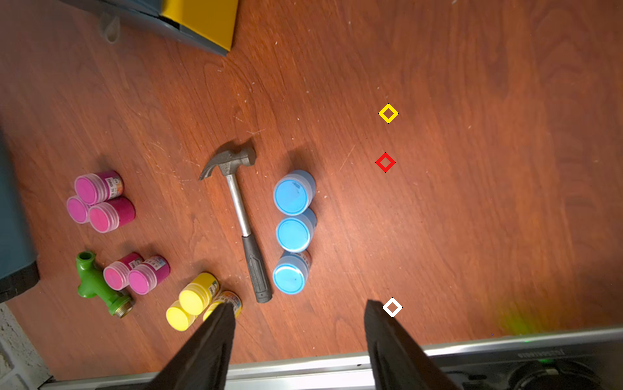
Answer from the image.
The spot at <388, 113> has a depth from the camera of 18.0 cm.
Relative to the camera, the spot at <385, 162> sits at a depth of 19.1 cm.
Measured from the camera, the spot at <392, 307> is 22.6 cm away.
